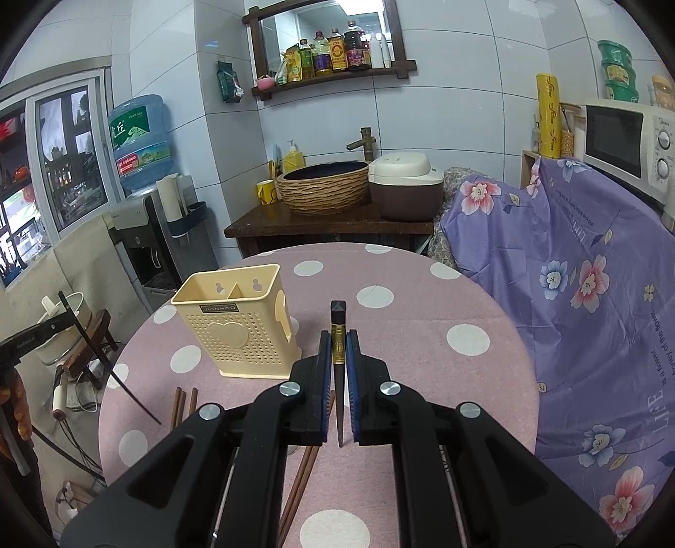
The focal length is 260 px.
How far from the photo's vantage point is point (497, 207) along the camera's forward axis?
649 mm

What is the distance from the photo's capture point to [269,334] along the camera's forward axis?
0.305 meters

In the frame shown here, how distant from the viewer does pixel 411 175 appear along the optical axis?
26.96 inches

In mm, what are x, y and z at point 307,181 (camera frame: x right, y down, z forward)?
(-99, -305, 824)

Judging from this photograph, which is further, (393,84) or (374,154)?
(374,154)

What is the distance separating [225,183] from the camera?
0.979 metres

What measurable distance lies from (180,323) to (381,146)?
1.076 metres

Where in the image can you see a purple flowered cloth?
(591, 295)

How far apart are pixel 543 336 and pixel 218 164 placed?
1.329 meters

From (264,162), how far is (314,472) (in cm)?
133.8

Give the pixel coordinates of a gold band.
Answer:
[338,332]

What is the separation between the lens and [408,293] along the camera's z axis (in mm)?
490

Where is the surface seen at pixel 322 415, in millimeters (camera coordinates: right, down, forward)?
(-4, 41, 66)

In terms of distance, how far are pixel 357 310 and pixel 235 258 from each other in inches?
33.86

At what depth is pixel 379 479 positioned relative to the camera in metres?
0.216

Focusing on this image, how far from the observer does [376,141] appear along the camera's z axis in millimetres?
1089

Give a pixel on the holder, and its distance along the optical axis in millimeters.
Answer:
(236, 324), 296 millimeters

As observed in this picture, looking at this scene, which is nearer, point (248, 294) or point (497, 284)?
point (248, 294)

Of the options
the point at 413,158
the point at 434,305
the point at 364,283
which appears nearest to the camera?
the point at 434,305

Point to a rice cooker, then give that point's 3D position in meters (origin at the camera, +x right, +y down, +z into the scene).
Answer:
(404, 185), at (0.191, -0.247, 0.693)

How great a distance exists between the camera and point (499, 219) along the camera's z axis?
0.651m
